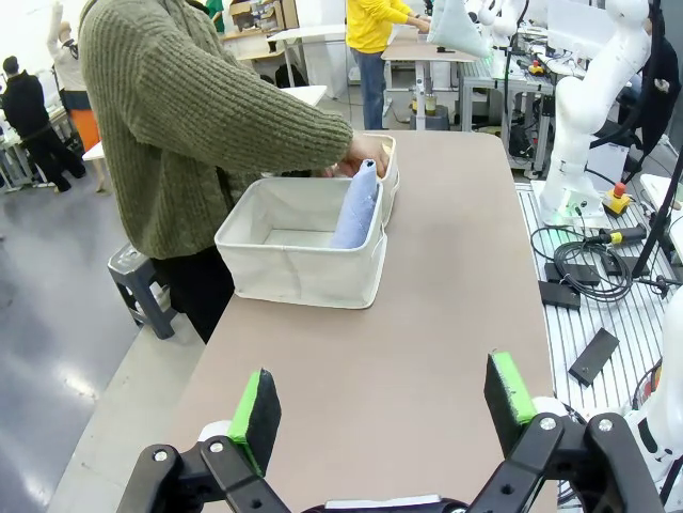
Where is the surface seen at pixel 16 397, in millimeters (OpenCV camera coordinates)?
(-1618, 674, 1418)

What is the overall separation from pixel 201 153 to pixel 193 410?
0.385m

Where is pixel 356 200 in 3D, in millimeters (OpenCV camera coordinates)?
(40, -108, 642)

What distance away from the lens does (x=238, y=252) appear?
670 mm

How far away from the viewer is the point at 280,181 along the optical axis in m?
0.773

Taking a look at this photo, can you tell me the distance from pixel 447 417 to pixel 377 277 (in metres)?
0.299

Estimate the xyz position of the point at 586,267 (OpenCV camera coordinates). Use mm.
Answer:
(722, 8, 943)

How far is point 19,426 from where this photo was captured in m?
1.298

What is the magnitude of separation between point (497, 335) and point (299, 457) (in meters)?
0.408

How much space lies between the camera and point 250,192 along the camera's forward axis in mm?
761

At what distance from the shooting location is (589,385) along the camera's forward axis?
2.332 feet

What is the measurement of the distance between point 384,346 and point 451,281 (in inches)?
8.78

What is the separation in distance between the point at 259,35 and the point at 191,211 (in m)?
3.543

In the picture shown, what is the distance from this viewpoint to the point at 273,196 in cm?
79.6

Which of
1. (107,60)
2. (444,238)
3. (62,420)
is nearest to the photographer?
(107,60)

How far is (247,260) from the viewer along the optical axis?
680 mm

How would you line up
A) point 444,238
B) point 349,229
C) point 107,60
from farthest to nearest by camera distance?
point 444,238 → point 349,229 → point 107,60

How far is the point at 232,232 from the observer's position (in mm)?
703

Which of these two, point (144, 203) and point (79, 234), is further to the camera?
point (79, 234)

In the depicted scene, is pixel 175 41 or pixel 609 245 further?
pixel 609 245

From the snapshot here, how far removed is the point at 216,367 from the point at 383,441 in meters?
0.294

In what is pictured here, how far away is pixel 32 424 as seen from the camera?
4.341 feet

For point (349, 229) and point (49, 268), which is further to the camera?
point (49, 268)
